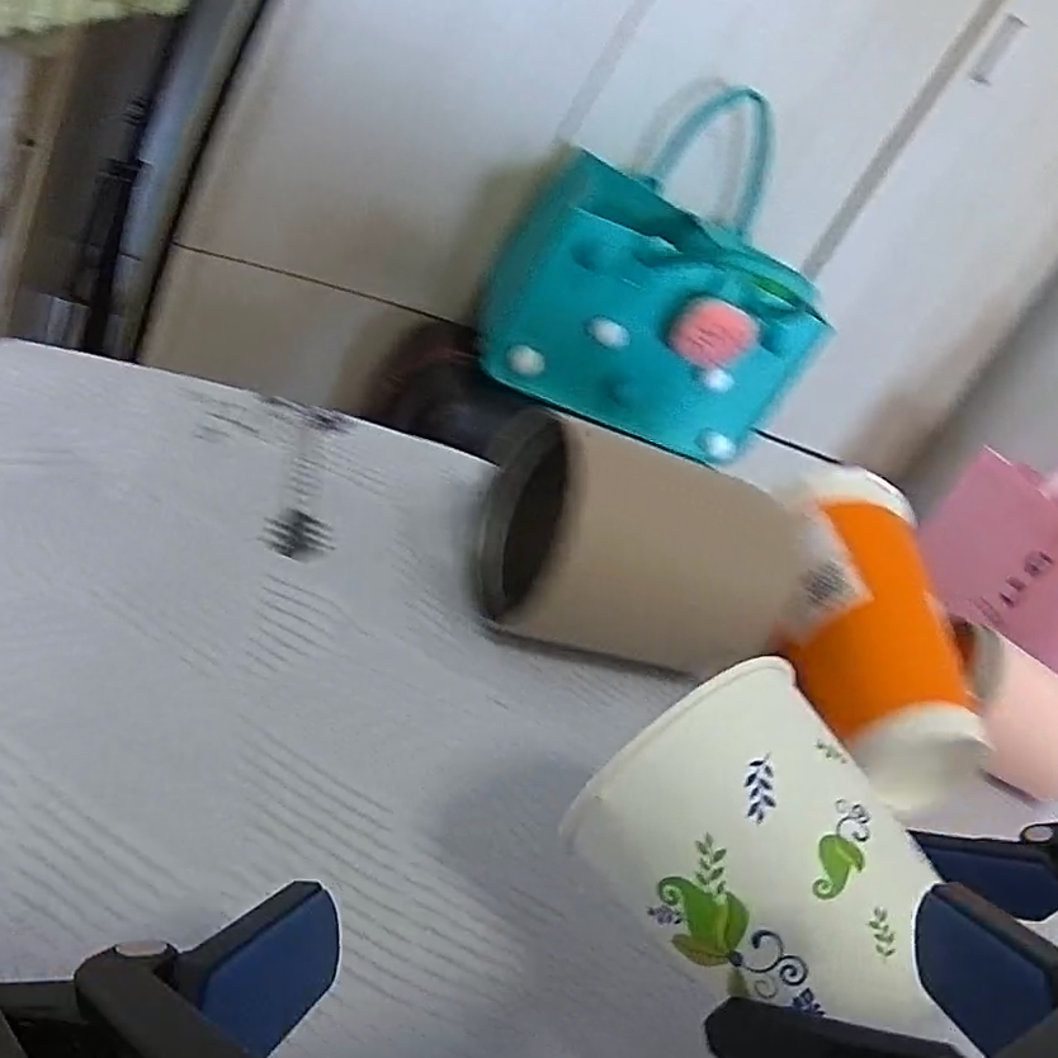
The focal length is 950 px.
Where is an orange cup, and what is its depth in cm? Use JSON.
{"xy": [887, 638], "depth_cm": 36.2}
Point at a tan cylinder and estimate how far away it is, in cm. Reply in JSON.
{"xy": [646, 556], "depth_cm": 30.2}
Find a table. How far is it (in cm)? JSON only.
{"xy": [75, 651], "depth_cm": 22.6}
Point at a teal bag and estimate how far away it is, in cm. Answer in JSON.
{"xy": [659, 321], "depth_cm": 83.1}
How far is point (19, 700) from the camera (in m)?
0.206
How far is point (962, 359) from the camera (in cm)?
123.0
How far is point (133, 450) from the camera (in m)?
0.291
